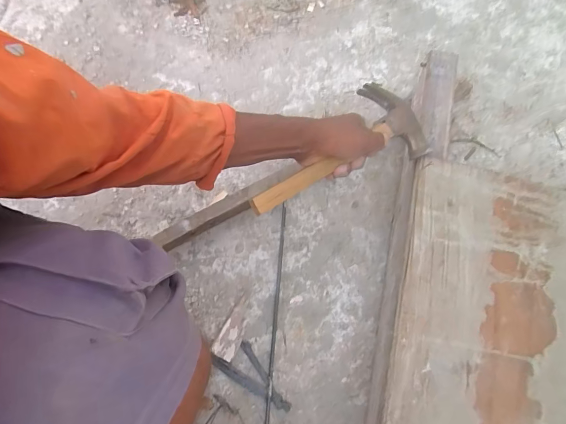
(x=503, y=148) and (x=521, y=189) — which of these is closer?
(x=521, y=189)

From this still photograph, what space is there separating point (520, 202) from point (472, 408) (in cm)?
28.6

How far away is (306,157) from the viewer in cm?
43.7

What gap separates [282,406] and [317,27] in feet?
2.269

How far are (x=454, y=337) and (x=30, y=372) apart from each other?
447 millimetres

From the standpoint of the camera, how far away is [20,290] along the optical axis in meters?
0.181

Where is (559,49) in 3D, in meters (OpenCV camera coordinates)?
(0.547, -0.321, 0.682)

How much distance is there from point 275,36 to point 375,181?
36.4 centimetres

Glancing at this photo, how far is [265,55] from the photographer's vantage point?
0.687 metres

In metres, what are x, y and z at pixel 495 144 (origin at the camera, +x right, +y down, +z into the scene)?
(0.385, -0.123, 0.624)

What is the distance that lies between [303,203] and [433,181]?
0.213 m

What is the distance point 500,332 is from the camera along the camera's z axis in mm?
452

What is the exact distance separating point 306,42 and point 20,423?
2.351 ft

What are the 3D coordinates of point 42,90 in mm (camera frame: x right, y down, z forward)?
(-148, -75, 212)

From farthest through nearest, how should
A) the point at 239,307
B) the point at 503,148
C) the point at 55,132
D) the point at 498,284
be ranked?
the point at 503,148 > the point at 239,307 > the point at 498,284 > the point at 55,132

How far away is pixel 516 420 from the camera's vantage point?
0.429 m

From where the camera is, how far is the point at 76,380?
0.151 m

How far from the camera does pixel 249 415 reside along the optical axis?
50.5 centimetres

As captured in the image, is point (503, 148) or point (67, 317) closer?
point (67, 317)

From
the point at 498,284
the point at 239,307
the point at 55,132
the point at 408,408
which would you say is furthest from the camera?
the point at 239,307

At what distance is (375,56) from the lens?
26.96 inches

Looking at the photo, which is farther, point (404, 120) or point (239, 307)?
point (239, 307)

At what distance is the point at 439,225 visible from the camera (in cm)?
47.1
